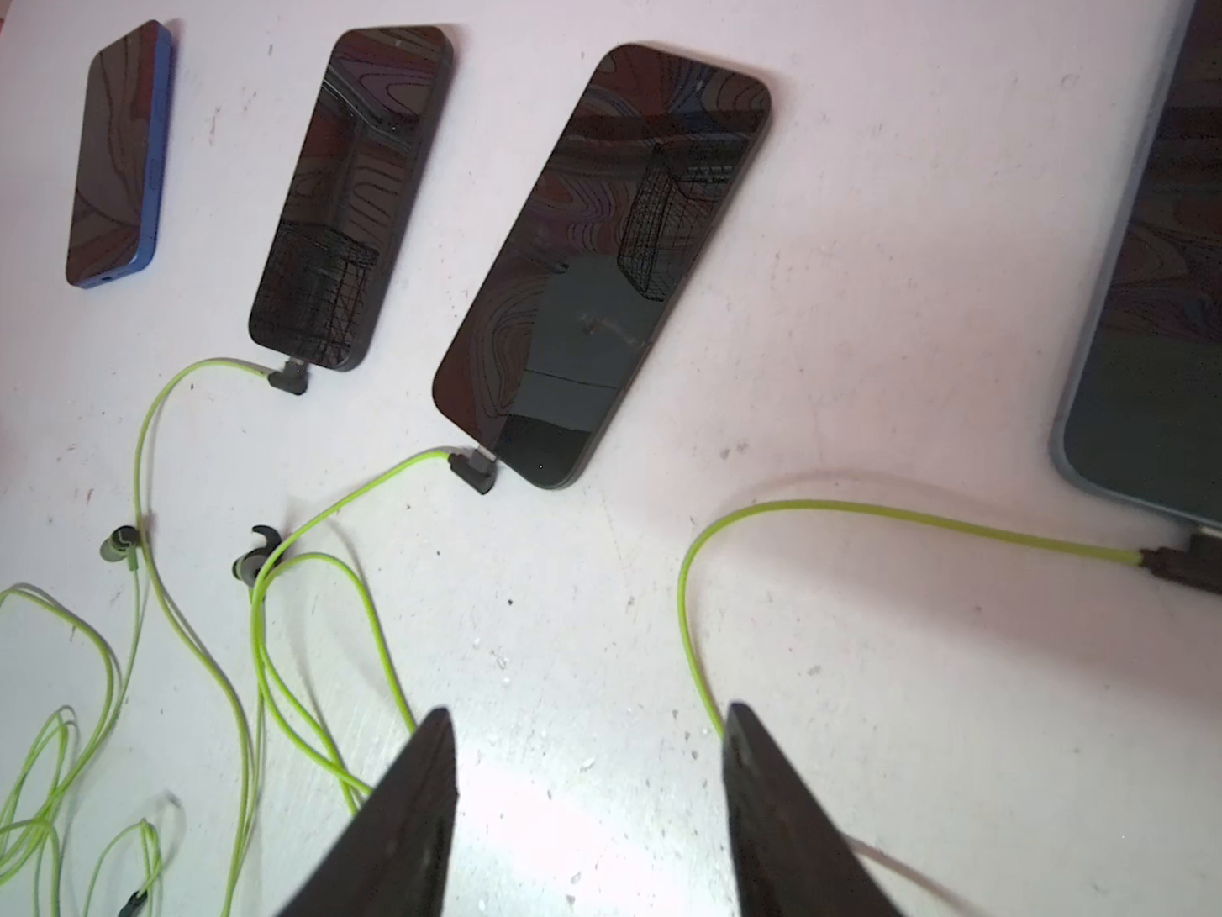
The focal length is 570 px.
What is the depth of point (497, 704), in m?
0.20
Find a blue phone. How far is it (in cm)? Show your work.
Position in the image: (112, 218)
Endpoints: (107, 280), (136, 28)
Size in the image = √((136 − 107)² + (280 − 28)²) = 254 px
Actual size ≈ 15.4 cm
Distance from the camera = focal length × actual size ÷ size in the image = 570 × 15.4 ÷ 254 = 34.6 cm
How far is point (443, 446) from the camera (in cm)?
22.5
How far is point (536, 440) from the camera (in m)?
0.20
